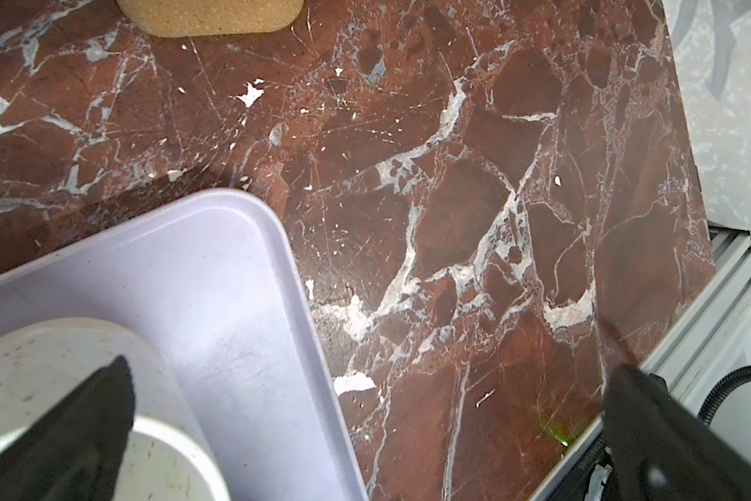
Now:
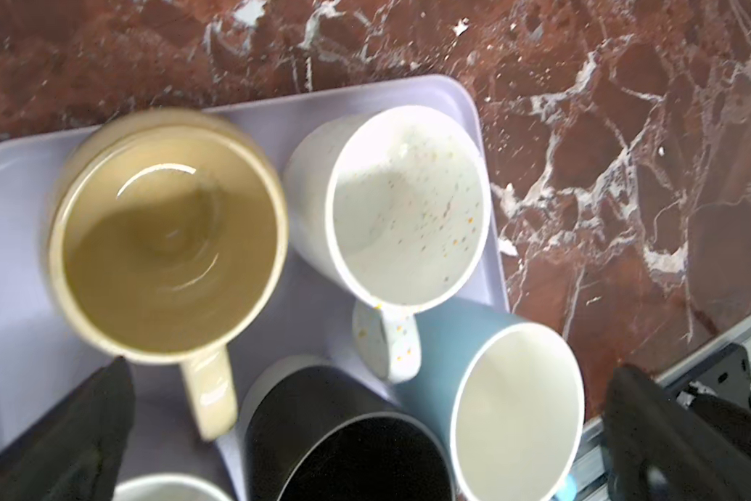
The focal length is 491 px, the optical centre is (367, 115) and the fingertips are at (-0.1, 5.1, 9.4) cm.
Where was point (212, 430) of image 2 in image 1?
out of view
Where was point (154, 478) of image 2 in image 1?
out of view
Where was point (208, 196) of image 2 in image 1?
out of view
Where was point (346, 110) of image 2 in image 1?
[41, 293]
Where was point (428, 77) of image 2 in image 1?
[195, 195]
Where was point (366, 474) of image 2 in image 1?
out of view
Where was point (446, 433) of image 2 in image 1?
out of view
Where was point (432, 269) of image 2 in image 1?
out of view
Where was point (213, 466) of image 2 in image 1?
out of view
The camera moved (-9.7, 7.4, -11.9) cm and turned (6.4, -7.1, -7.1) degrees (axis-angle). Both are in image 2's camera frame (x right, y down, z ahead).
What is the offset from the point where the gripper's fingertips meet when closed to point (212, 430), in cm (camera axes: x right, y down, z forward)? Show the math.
Match in image 1: out of view, so can't triangulate
Depth ~ 20.6 cm
Right of the camera ~ -6.5 cm
Down from the camera ~ 12.4 cm
Offset = (right, down, depth) - fingertips = (-6.5, 12.4, 20.6) - (-0.1, 5.1, 9.4) = (-6.4, 7.3, 11.2) cm
Between the fingers? no
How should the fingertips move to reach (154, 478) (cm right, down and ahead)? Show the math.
Match in image 1: out of view, so can't triangulate
Depth ~ 18.9 cm
Right of the camera ~ -8.2 cm
Down from the camera ~ 13.1 cm
Offset = (right, down, depth) - fingertips = (-8.2, 13.1, 18.9) - (-0.1, 5.1, 9.4) = (-8.1, 8.0, 9.5) cm
Between the fingers? no
